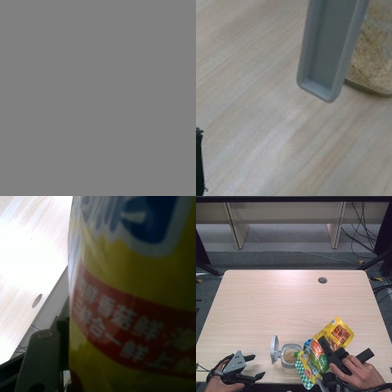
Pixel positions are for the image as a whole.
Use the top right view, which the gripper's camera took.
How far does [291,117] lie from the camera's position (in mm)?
164

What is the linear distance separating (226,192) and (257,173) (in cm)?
1.7

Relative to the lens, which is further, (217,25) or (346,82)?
(217,25)

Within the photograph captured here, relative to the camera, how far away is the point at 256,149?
149 millimetres

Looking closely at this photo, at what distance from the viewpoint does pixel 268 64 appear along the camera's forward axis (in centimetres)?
19.1

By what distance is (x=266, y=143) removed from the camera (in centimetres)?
15.2

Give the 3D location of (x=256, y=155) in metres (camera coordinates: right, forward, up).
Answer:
(-0.019, 0.147, -0.029)

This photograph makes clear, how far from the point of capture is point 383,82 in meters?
0.168

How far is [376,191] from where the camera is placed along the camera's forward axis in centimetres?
13.9

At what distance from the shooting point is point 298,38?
21.0cm

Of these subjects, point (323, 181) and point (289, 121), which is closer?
point (323, 181)

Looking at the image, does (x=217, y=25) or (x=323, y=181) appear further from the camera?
(x=217, y=25)

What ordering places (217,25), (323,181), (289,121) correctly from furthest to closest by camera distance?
(217,25)
(289,121)
(323,181)

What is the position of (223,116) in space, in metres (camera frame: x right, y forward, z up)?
(-0.039, 0.161, -0.010)

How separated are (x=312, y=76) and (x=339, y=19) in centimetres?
3.2

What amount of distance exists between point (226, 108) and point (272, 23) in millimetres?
83

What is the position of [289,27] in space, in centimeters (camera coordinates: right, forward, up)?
(-0.4, 21.7, 5.0)

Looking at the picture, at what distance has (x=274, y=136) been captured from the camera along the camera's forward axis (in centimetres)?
15.5

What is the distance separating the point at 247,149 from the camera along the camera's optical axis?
149 millimetres

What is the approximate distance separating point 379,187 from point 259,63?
4.09 inches

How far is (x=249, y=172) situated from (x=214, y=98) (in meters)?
0.052

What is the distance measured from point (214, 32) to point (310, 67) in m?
0.100

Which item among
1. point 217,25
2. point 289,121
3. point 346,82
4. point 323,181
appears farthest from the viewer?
point 217,25
